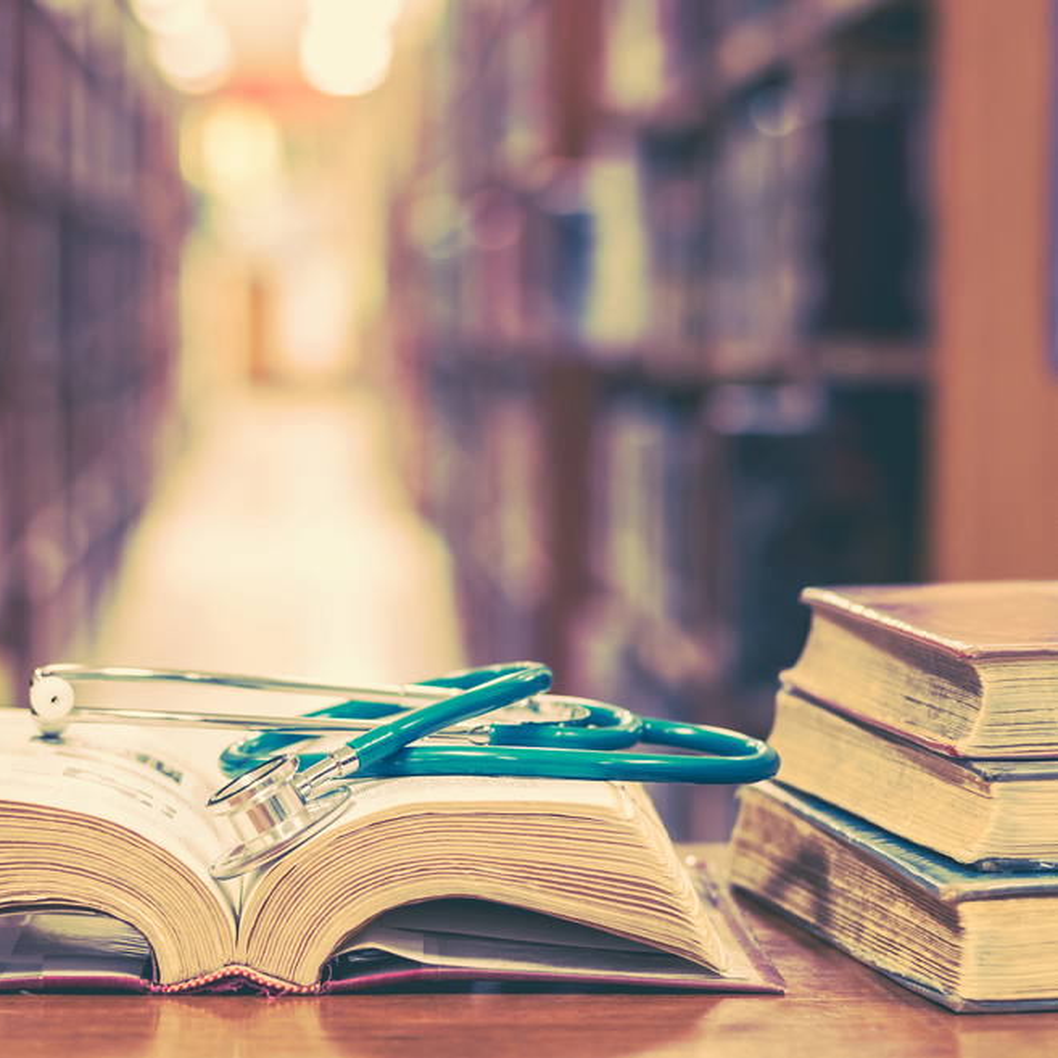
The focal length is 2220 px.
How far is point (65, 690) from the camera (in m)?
0.768
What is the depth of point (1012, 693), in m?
0.708
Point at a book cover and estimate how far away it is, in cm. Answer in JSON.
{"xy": [129, 957], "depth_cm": 74.6}
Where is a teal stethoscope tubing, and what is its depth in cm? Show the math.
Position in the image: (520, 756)
Edge pixels: (231, 746), (776, 756)
Size in the image = sqrt((776 - 231)**2 + (756 - 746)**2) = 545 px
True size ~ 18.2 cm
Distance = focal length * true size / size in the image = 2220 * 18.2 / 545 = 74.1 cm
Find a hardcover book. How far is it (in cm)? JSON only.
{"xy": [203, 931], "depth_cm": 72.2}
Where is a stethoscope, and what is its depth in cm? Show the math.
Position in the image: (395, 746)
Edge pixels: (41, 733), (775, 752)
Size in the image = sqrt((775 - 41)**2 + (752 - 733)**2) = 734 px
True size ~ 24.6 cm
Distance = focal length * true size / size in the image = 2220 * 24.6 / 734 = 74.4 cm
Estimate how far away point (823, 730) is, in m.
0.788
